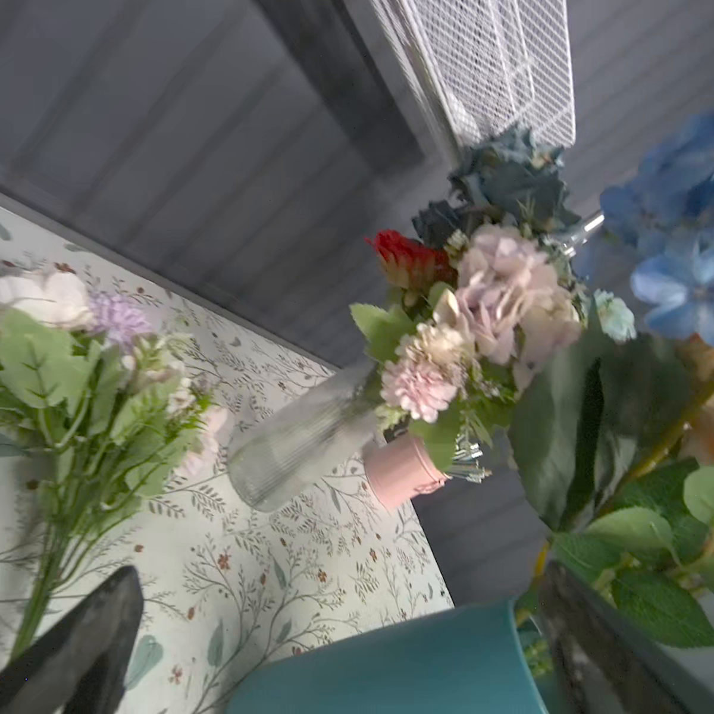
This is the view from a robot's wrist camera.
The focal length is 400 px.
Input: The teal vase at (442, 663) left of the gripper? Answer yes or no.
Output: No.
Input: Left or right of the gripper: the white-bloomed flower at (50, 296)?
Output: Left.
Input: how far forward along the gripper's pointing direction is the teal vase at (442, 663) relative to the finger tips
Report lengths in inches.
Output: Approximately 2.4 in.
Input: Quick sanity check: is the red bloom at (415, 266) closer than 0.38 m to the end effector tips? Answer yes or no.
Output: Yes.
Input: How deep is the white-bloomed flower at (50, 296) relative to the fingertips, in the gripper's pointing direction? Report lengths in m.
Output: Approximately 0.163 m.
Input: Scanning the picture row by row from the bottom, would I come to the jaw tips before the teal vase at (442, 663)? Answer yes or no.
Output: No.
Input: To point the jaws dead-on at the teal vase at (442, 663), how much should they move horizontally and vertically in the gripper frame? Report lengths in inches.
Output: Right: 2.2 in; down: 5.9 in.
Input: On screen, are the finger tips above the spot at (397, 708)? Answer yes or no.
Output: Yes.
